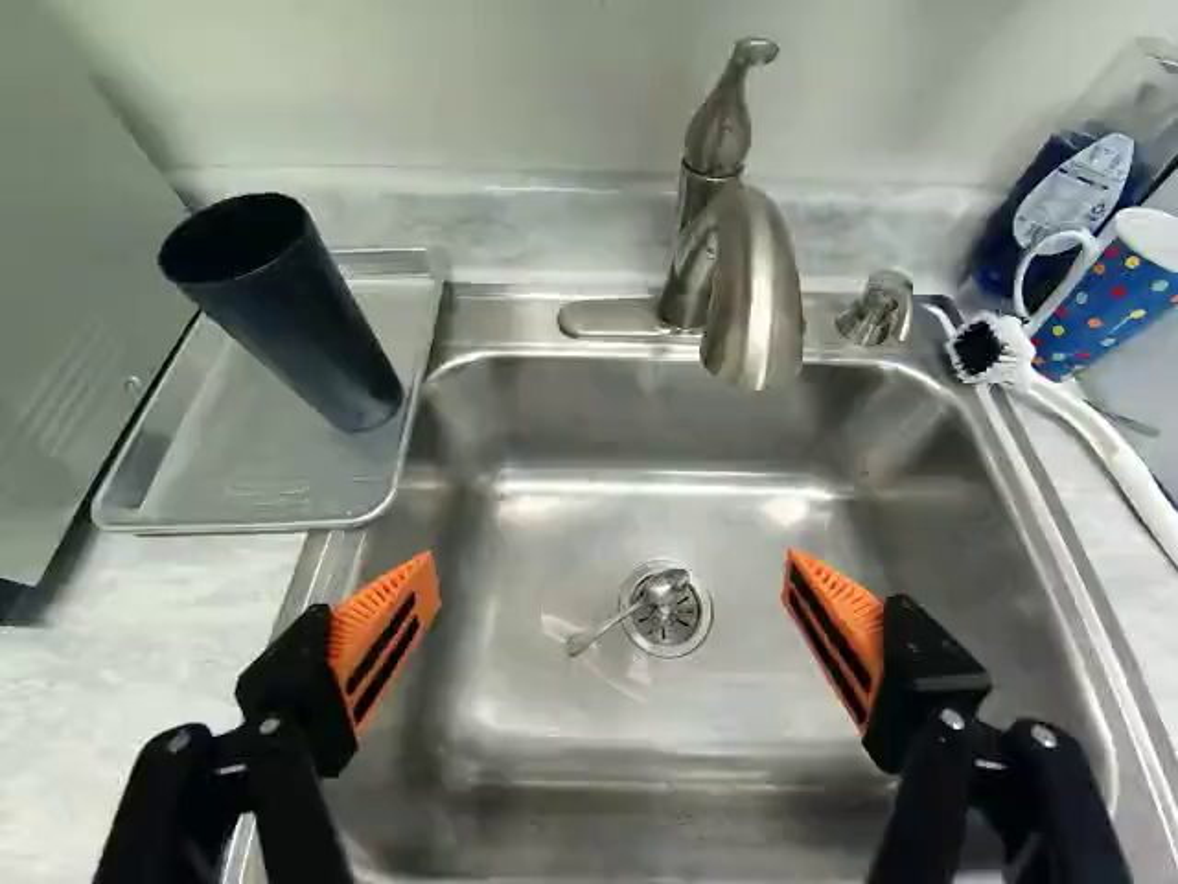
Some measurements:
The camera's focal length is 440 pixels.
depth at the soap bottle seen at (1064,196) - 36.8 cm
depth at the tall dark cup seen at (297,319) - 27.0 cm
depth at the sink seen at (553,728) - 45.0 cm
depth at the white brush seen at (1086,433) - 37.6 cm
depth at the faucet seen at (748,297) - 20.3 cm
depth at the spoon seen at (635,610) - 50.1 cm
